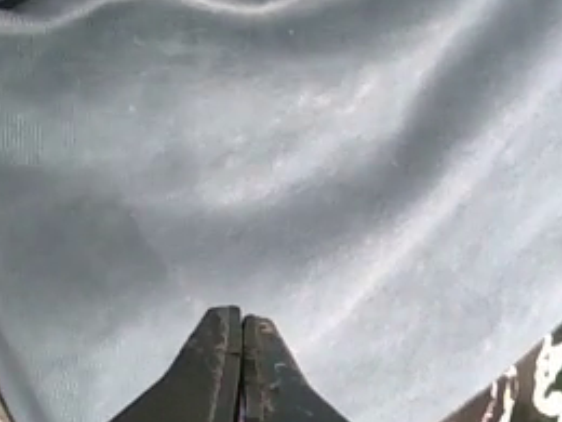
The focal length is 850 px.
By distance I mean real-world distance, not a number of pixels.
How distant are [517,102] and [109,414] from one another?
0.13 metres

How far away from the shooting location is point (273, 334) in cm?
13.1

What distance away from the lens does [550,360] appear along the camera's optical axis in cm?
35.3

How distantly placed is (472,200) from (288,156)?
0.07m

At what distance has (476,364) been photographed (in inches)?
10.49

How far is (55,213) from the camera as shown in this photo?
156 millimetres

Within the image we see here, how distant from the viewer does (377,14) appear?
18.6 cm

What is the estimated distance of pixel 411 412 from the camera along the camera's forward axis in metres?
0.25

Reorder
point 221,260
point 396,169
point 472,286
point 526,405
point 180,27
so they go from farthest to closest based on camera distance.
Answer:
1. point 526,405
2. point 472,286
3. point 396,169
4. point 221,260
5. point 180,27

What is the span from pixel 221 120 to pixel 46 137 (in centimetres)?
3.6

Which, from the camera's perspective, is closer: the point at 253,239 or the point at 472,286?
the point at 253,239

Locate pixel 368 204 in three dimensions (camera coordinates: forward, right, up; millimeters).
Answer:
(199, 20, 1)

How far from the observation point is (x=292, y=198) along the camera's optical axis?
0.19m

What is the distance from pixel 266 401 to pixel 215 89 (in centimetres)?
8.1

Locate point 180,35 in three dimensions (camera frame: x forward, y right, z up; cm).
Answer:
(15.8, -1.9, 3.3)

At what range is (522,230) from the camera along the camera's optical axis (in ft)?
0.85

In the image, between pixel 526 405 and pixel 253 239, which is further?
pixel 526 405

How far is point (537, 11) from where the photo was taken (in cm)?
21.7

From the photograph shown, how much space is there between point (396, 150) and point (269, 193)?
0.04 m

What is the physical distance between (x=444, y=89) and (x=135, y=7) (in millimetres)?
86

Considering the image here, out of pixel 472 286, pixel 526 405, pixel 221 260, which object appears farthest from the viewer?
pixel 526 405

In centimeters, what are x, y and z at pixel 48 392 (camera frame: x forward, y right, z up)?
(16.1, -4.5, -3.5)

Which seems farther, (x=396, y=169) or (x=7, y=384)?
(x=396, y=169)
